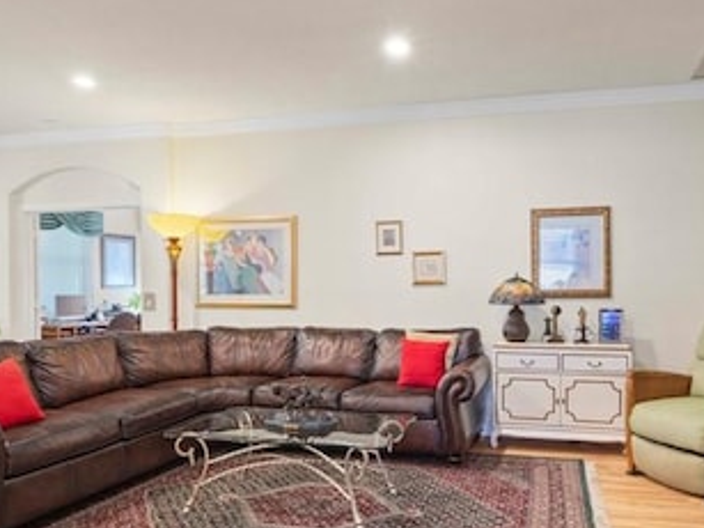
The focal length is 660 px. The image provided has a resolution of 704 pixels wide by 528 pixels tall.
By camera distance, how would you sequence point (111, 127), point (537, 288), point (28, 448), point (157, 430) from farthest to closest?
1. point (111, 127)
2. point (537, 288)
3. point (157, 430)
4. point (28, 448)

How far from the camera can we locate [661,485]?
11.7 ft

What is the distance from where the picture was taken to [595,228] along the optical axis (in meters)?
4.74

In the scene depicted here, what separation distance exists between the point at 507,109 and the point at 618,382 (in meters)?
2.21

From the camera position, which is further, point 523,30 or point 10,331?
point 10,331

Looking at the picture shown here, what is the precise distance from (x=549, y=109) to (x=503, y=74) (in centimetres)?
65

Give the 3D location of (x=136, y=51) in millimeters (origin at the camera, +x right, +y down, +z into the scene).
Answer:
(-1280, -1284, 4294)

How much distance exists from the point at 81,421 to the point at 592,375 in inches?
122

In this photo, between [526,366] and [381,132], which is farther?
[381,132]

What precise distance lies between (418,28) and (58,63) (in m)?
2.38

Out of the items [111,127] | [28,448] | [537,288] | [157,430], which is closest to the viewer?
[28,448]

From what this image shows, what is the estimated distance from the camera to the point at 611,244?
4.69 m

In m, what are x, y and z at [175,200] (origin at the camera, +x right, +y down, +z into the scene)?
(-1.51, -0.54, 6.08)

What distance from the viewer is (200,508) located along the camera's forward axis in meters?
3.45

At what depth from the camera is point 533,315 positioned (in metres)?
4.91

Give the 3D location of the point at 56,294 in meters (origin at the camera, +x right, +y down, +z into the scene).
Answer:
(-3.84, 0.44, 9.28)

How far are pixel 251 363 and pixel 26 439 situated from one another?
2.16 m

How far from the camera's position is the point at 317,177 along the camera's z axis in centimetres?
563

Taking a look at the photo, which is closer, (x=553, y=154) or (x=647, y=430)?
(x=647, y=430)

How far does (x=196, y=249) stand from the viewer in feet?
19.9

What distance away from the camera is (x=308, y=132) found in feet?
18.6

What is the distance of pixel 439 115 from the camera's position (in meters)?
5.23

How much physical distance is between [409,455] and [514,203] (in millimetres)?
2070
